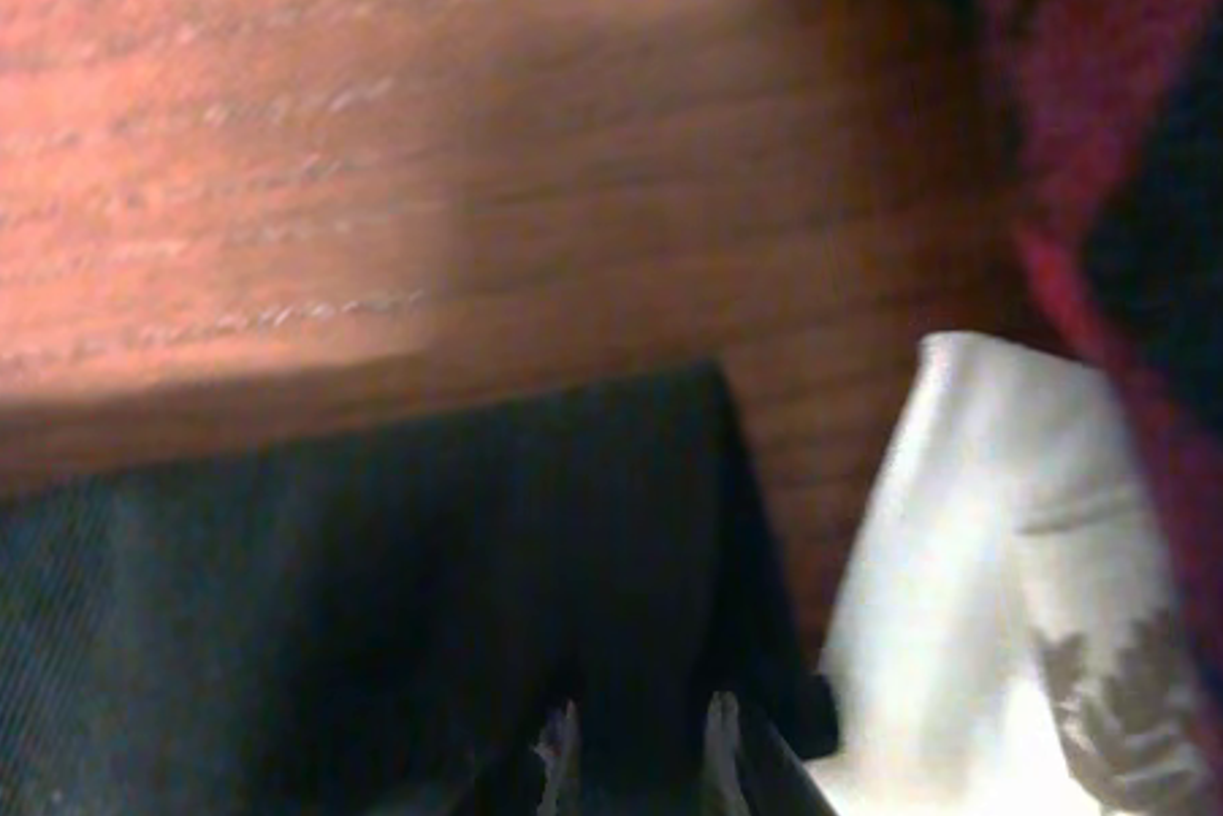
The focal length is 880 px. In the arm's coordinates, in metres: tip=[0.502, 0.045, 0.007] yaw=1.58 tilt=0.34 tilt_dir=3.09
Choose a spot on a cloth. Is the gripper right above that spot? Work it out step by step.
Cloth: pixel (164, 684)
Spot straight below the gripper: (636, 713)
Gap right in the image ≈ -0.056 m
Gap up in the image ≈ 0.004 m
Image right, in the arm's axes = (cos(yaw), sin(yaw)) = (cos(1.58), sin(1.58)) = (-0.009, 1.000)
Image up, in the arm's axes = (-sin(yaw), cos(yaw)) = (-1.000, -0.009)
Move = gap right * image right + gap up * image up = -0.056 * (-0.009, 1.000) + 0.004 * (-1.000, -0.009) = (-0.003, -0.056) m
Target = tip + move = (0.502, 0.045) + (-0.003, -0.056) = (0.499, -0.011) m
Distance to move = sqrt((-0.003)^2 + (-0.056)^2) = 0.056 m
Lined up (within 0.02 m)? 0.056 >= 0.02, so no
